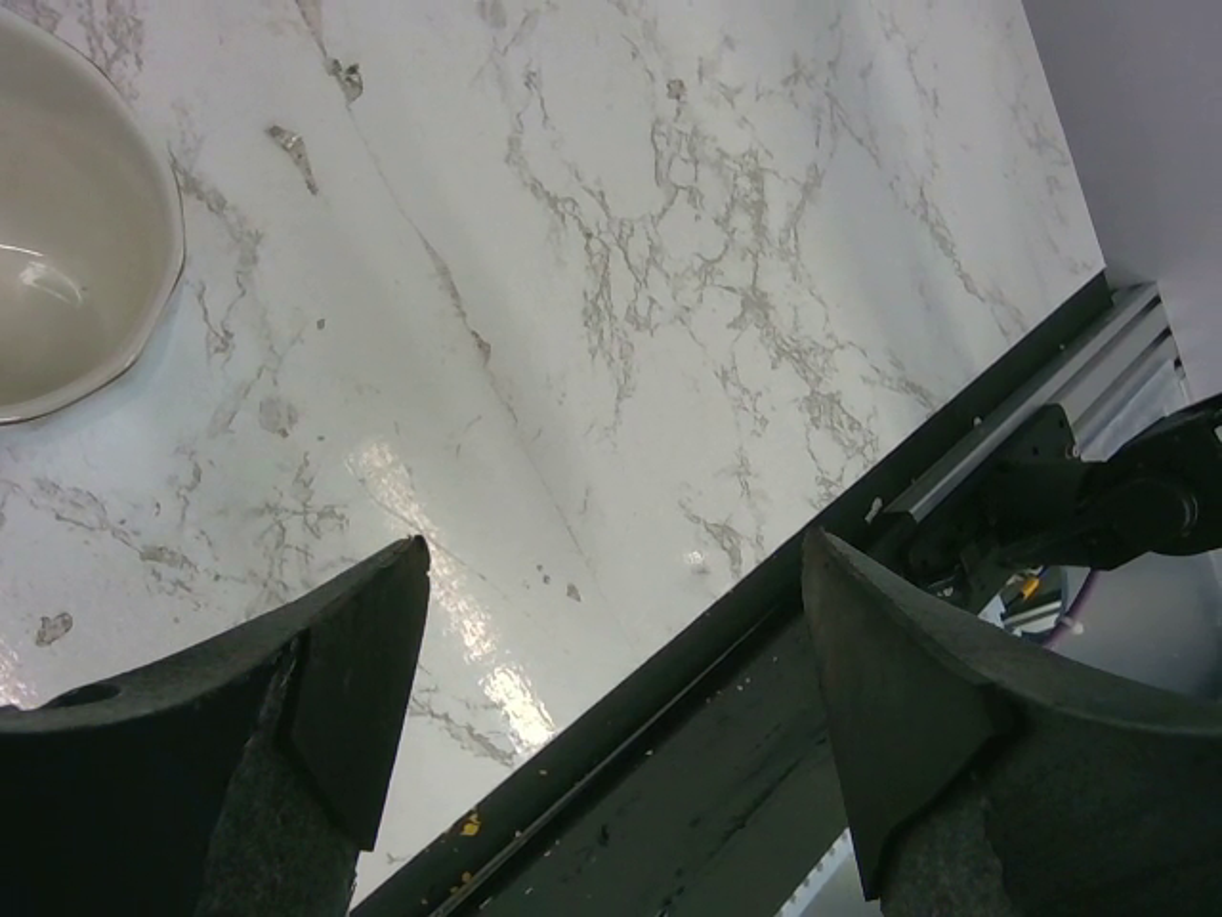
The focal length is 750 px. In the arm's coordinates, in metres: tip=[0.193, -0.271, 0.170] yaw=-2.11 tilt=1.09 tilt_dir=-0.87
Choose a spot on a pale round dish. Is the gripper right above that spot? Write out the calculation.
Pale round dish: at (58, 230)
Spot straight below the gripper: (398, 554)
Offset right in the picture ≈ -0.110 m
Offset up in the picture ≈ 0.098 m
Picture right, in the arm's axes = (cos(yaw), sin(yaw)) = (cos(-2.11), sin(-2.11)) = (-0.513, -0.858)
Picture up, in the arm's axes = (-sin(yaw), cos(yaw)) = (0.858, -0.513)
Move = offset right * picture right + offset up * picture up = -0.110 * (-0.513, -0.858) + 0.098 * (0.858, -0.513) = (0.141, 0.044) m
Goal = tip + move = (0.193, -0.271) + (0.141, 0.044) = (0.334, -0.227) m
Length of the move = sqrt(0.141^2 + 0.044^2) = 0.148 m
Lined up (within 0.02 m)? 0.148 >= 0.02, so no
